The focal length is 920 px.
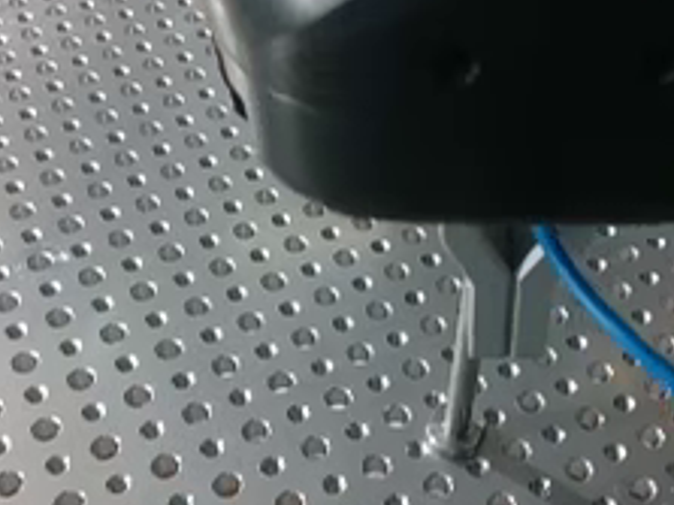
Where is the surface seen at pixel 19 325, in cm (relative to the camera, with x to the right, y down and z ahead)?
(-10.6, 2.5, 32.3)

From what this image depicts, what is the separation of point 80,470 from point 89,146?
0.495ft

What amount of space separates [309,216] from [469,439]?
116mm

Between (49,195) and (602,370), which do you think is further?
(49,195)

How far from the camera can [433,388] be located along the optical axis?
0.986 feet

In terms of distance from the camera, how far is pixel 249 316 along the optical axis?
1.065 feet

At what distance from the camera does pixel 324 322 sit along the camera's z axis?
32.0 cm

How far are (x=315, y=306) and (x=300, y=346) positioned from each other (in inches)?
0.62

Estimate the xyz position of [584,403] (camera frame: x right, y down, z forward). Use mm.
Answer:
(82, 50, 295)

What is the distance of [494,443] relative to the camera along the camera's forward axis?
0.938ft

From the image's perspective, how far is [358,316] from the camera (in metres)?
0.322

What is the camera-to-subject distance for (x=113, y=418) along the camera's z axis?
29.5 centimetres

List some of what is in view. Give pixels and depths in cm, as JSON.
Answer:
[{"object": "upright post", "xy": [460, 406], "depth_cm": 27.1}]

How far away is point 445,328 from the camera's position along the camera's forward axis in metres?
0.319

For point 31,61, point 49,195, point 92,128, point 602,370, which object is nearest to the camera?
point 602,370

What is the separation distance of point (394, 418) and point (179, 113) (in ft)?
0.567

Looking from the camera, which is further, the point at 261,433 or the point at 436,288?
the point at 436,288

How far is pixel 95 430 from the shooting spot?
29.3 centimetres
